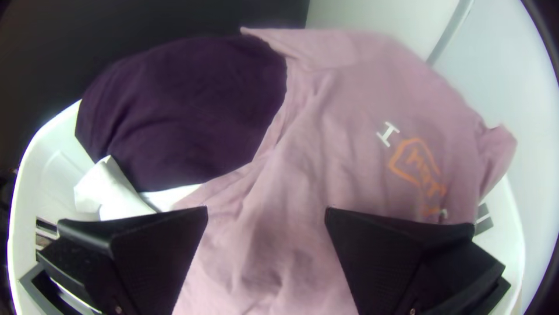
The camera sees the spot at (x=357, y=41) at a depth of twenty-one centimetres.
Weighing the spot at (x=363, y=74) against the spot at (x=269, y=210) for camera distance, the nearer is the spot at (x=269, y=210).
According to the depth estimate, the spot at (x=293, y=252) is fourteen centimetres from the camera.
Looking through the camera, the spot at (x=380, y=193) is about fifteen centimetres away.
